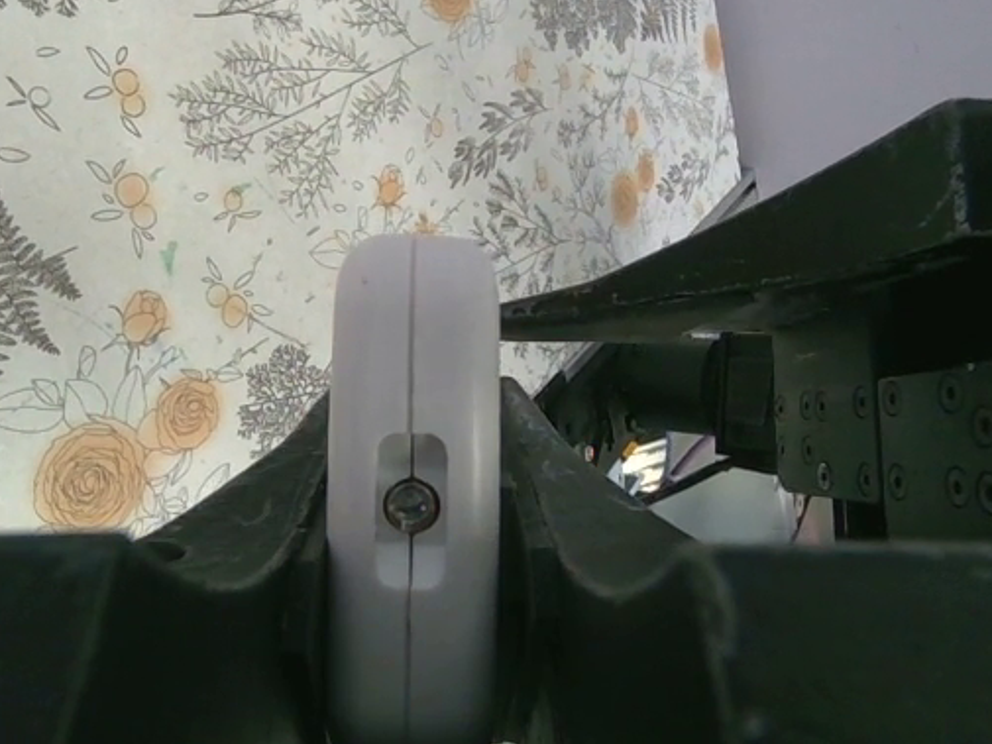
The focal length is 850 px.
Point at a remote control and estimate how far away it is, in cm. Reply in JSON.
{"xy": [415, 399], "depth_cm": 7.9}
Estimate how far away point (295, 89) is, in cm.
34.8
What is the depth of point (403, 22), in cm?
40.0
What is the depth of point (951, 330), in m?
0.149
